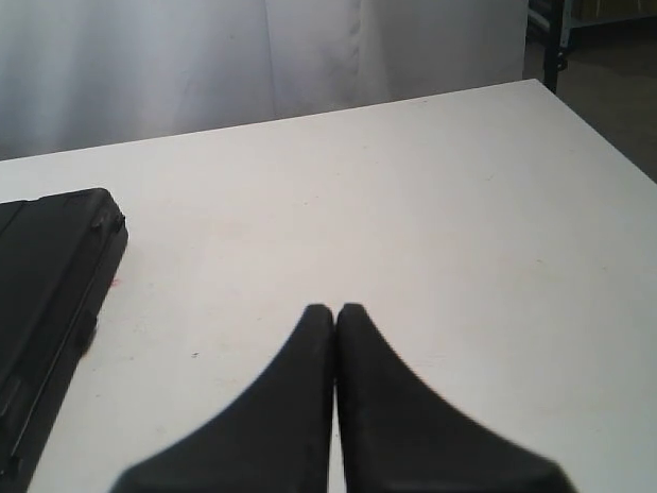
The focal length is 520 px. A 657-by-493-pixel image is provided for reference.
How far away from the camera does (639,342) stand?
1.066 feet

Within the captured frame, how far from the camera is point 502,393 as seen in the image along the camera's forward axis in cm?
30.9

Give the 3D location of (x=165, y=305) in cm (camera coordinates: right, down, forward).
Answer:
(-12.7, 4.5, 40.8)

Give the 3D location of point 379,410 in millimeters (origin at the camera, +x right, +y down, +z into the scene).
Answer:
(7, 23, 74)

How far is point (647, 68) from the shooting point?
7.311ft

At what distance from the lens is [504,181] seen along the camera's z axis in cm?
48.0

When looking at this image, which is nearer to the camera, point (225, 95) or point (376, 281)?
point (376, 281)

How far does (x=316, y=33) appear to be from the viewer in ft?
2.376

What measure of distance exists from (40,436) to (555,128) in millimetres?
522

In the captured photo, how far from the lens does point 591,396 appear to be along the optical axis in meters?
0.301

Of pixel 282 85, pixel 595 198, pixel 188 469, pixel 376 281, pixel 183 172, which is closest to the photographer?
pixel 188 469

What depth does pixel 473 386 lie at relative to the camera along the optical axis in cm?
31.5

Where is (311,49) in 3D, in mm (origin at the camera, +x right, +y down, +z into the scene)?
(-24, -280, 736)

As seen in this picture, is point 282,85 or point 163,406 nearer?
point 163,406

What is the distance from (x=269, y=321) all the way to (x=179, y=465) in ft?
1.062

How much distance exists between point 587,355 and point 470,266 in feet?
0.337

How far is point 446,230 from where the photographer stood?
435 mm

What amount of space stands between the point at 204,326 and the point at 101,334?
3.07 inches

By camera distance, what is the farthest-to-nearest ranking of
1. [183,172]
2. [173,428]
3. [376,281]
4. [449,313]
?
[183,172]
[376,281]
[449,313]
[173,428]

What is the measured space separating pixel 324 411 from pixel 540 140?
51.9cm

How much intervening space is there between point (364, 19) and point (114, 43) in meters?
0.369

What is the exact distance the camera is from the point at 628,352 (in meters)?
0.320

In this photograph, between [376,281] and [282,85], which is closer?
[376,281]
